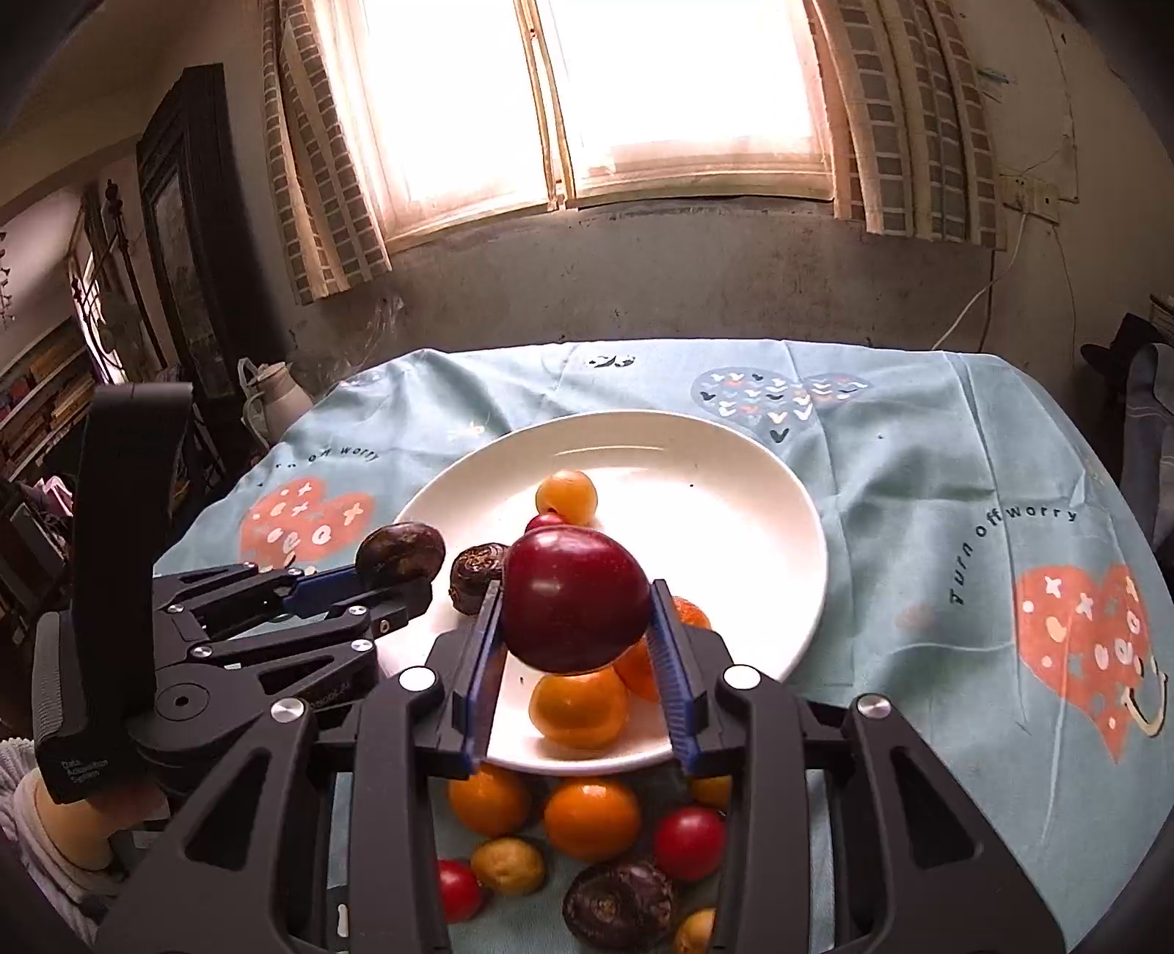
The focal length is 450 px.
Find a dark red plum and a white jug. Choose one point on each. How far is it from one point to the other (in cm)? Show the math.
Dark red plum: pixel (573, 599), depth ≈ 10.4 cm
White jug: pixel (276, 401), depth ≈ 83.0 cm
Offset across the image ≈ 71.1 cm
Depth offset = 83.0 − 10.4 = 72.6 cm
Total distance = √(offset across the image² + depth offset²) = √(71.1² + 72.6²) = 101.6 cm
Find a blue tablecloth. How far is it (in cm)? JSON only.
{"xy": [954, 478], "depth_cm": 23.5}
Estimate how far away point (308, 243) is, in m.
0.804
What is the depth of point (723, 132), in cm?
65.3
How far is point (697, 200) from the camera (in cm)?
75.1
